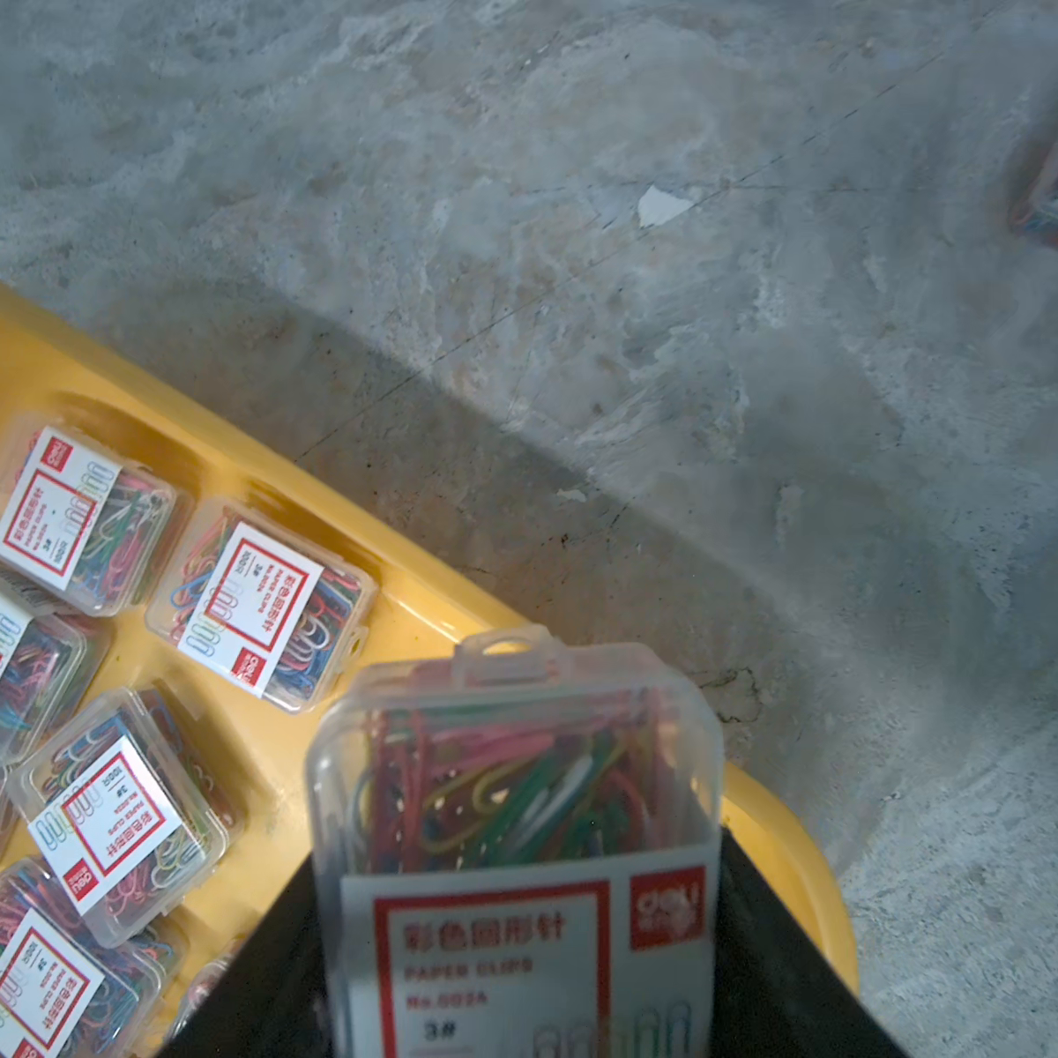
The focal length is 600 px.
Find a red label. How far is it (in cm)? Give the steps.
Pixel: (666, 897)
Opposite edges: (629, 909), (703, 907)
Span in pixels = √((703 - 629)² + (909 - 907)²) = 74 px
True span ≈ 1.0 cm
Distance = focal length · true span / span in pixels = 600 · 1.0 / 74 = 8.1 cm
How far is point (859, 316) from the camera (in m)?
0.23
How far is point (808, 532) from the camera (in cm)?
22.4
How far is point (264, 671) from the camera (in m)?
0.20
